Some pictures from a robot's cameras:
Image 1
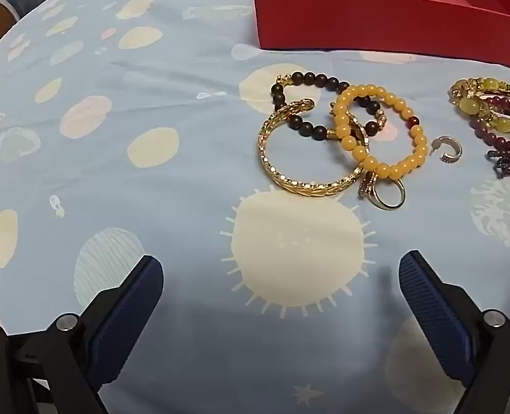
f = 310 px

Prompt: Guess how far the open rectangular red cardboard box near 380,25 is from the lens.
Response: approximately 7.2 inches

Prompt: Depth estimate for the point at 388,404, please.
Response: approximately 3.9 inches

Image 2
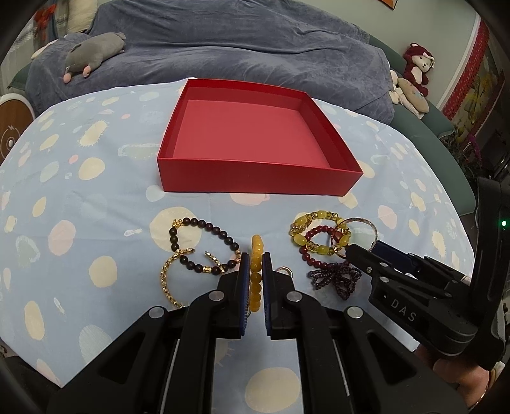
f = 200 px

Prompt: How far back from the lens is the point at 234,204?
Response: approximately 8.5 inches

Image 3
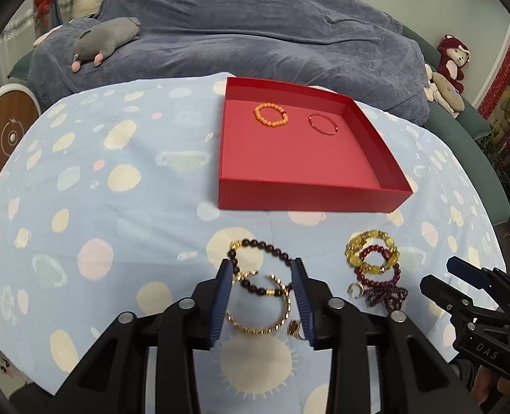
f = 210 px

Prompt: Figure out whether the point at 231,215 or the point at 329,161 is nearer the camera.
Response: the point at 231,215

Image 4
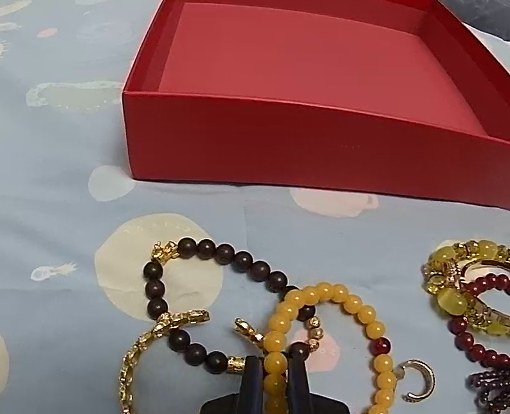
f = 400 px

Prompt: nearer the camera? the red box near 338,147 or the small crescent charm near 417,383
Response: the small crescent charm

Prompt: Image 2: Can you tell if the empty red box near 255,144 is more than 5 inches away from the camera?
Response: yes

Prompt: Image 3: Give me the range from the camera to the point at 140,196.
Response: approximately 8.4 inches

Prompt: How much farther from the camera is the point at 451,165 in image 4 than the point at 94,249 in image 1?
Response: 1.1 inches

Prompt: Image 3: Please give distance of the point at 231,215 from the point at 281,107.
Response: approximately 9.7 inches

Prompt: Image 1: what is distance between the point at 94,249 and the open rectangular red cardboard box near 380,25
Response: approximately 9.2 inches

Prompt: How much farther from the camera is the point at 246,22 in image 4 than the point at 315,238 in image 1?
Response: 6.8 inches

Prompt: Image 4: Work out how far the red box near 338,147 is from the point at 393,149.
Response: approximately 1.0 inches

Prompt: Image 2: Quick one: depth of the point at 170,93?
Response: approximately 13.5 inches

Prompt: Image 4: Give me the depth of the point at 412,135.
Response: approximately 6.6 inches

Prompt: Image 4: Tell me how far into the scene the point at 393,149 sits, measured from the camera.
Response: approximately 6.9 inches

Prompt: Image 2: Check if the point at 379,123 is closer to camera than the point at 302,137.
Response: no

